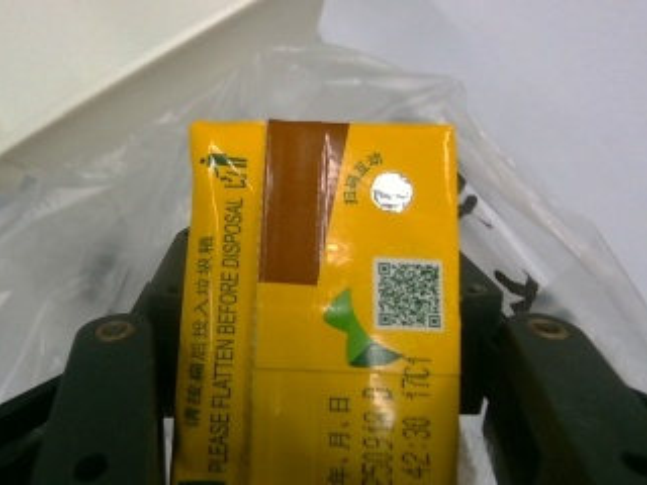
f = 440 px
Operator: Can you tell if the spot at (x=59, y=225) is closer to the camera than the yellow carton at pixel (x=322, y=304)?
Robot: No
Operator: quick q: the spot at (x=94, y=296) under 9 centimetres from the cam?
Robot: No
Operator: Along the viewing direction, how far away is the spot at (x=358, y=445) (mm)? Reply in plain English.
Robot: The camera is separated from the spot at (x=358, y=445) by 68 millimetres.
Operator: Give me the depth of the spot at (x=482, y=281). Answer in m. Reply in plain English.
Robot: The spot at (x=482, y=281) lies at roughly 0.083 metres from the camera.
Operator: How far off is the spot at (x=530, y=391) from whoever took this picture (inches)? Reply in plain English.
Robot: In camera coordinates, the spot at (x=530, y=391) has a depth of 2.6 inches.
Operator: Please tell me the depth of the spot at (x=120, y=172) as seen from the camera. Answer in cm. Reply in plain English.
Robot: The spot at (x=120, y=172) is at a depth of 20.6 centimetres.
